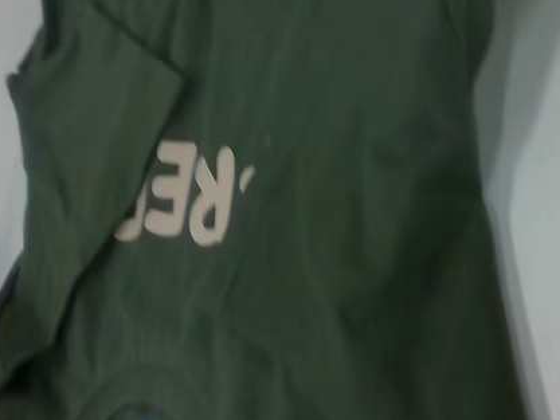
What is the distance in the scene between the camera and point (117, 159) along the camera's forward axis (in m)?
0.506

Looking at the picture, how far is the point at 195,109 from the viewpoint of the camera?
457 mm

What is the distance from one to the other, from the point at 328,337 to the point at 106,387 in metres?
0.199

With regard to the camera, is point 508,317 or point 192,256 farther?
point 192,256

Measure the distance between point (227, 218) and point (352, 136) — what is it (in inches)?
3.59

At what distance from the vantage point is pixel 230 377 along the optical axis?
0.381 meters

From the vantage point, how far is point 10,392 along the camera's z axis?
548 millimetres

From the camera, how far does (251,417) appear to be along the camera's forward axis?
362 mm

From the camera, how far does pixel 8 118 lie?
697 millimetres

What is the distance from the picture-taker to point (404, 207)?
312 millimetres

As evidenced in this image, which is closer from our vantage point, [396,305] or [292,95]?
[396,305]

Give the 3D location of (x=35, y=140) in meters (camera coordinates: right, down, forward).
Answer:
(-0.176, -0.050, 0.585)

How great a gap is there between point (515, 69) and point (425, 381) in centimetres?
11.8

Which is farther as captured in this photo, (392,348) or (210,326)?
(210,326)

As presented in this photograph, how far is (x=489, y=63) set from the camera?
31.2cm

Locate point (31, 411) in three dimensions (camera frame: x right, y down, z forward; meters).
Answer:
(-0.159, 0.129, 0.518)

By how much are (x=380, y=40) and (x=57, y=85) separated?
1.037ft

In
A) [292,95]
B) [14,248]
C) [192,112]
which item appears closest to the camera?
[292,95]

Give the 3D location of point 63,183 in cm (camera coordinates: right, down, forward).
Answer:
(-14.8, -1.8, 55.4)

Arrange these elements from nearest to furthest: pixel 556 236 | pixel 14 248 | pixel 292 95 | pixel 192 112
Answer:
pixel 556 236 → pixel 292 95 → pixel 192 112 → pixel 14 248

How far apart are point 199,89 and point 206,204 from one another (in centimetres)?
7.1

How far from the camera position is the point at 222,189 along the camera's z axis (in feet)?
1.362

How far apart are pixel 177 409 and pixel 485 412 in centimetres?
18.7
